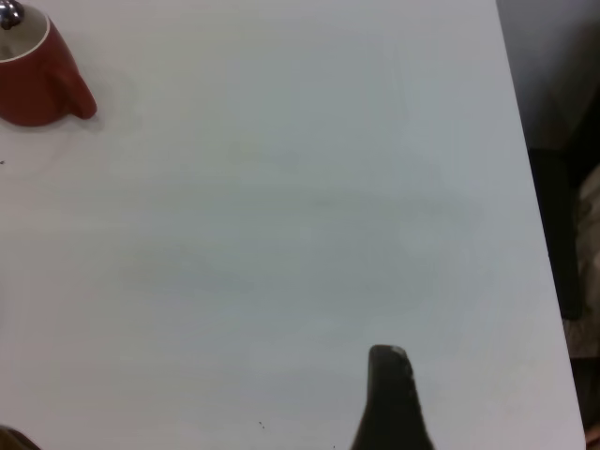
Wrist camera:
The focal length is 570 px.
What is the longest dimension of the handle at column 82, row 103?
It's 5.6 cm long.
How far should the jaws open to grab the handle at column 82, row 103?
About 2.1 cm, judging by the image.
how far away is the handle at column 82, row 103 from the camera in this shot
55.1 cm or so.
